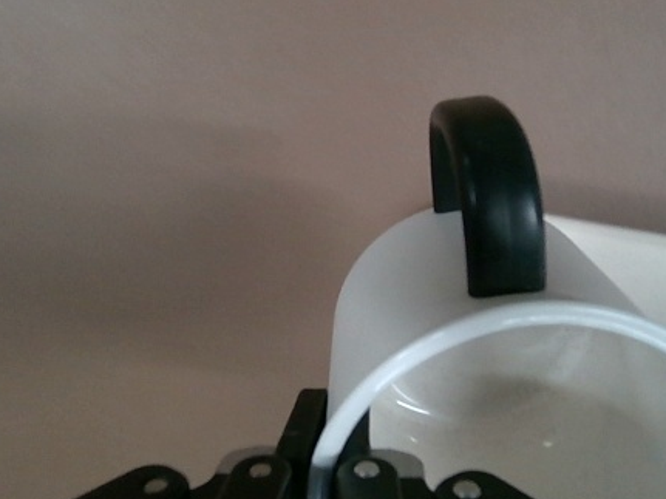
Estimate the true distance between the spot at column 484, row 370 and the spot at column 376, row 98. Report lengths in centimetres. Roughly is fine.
19 cm
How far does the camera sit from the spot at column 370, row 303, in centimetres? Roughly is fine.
15 cm
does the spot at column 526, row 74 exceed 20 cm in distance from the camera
Yes
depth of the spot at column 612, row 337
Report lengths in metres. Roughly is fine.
0.17 m
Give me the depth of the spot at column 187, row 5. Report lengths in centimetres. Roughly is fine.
32 cm
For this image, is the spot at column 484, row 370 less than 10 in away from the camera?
Yes
